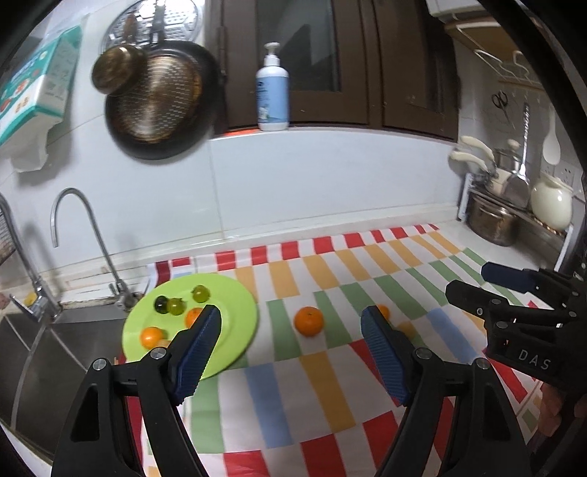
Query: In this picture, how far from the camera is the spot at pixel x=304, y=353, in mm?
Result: 266 mm
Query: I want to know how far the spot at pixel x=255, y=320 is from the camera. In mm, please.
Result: 294 mm
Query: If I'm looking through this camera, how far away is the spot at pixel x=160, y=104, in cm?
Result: 25.8 cm
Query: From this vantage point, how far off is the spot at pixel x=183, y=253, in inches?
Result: 16.8 in
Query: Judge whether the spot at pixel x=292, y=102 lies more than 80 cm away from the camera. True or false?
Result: false
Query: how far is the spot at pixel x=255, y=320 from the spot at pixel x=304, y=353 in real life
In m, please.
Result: 0.080 m
